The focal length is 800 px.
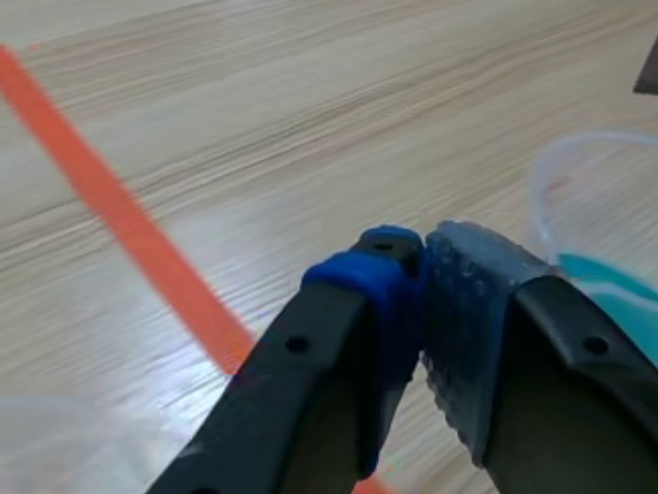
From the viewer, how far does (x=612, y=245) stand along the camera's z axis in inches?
13.32

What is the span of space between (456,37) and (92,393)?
33.0cm

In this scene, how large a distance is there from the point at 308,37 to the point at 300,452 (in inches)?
17.29

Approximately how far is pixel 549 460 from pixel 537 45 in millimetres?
464

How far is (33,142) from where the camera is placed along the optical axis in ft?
1.308

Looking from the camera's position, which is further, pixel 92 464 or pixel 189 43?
pixel 189 43

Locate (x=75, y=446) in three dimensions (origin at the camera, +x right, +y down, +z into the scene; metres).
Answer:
(-0.064, 0.051, 0.205)

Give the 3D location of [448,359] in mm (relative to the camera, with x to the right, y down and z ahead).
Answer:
(19, 17, 123)

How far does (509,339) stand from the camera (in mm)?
105

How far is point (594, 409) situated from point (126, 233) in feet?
0.996

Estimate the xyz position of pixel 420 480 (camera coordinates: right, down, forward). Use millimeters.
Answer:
(33, 85, 291)

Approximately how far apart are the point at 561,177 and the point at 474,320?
0.692ft

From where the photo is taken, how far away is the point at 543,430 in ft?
0.316

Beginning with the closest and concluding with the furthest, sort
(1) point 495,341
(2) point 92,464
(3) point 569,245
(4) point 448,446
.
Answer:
(1) point 495,341
(2) point 92,464
(4) point 448,446
(3) point 569,245

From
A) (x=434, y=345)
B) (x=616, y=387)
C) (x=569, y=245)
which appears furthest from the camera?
(x=569, y=245)

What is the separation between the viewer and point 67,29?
470 mm

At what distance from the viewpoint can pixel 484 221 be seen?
39.2 centimetres

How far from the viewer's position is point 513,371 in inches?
4.09

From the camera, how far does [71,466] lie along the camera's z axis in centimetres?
20.9

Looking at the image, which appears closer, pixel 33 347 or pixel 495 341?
pixel 495 341

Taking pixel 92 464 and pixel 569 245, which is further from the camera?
pixel 569 245

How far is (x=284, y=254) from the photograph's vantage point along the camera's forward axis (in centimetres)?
36.3

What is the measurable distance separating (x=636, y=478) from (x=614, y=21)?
1.759 ft
